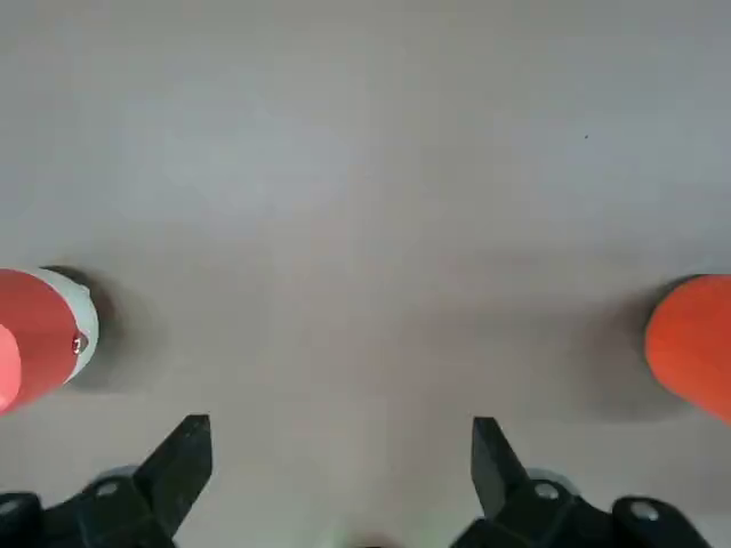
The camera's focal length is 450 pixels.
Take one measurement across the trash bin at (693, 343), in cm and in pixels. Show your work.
Physical size ≈ 17.0 cm
Edge pixels: (687, 277), (687, 401)
Size in the image = 401 − 277 = 124 px
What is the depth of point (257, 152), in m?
0.614
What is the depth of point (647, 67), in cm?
57.5
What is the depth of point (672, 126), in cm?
58.6
